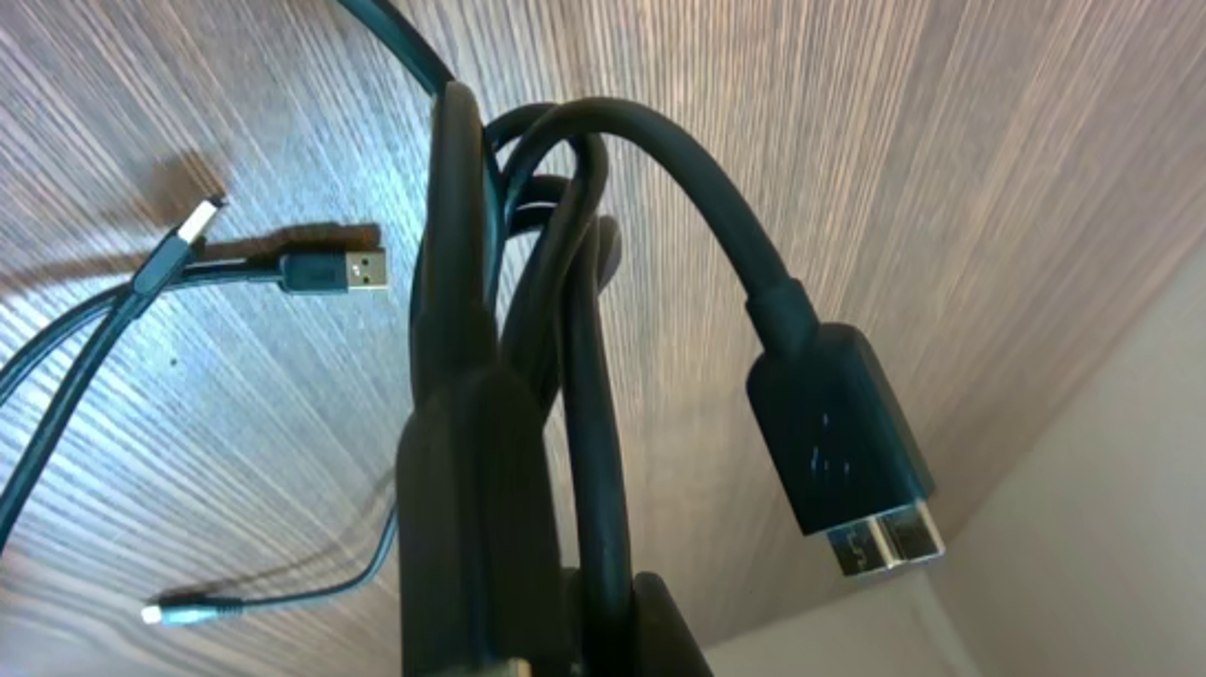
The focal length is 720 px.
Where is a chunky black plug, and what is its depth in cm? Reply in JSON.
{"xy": [847, 461], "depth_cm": 8.1}
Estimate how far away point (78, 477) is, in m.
0.267
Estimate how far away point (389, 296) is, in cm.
24.4
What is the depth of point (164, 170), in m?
0.184
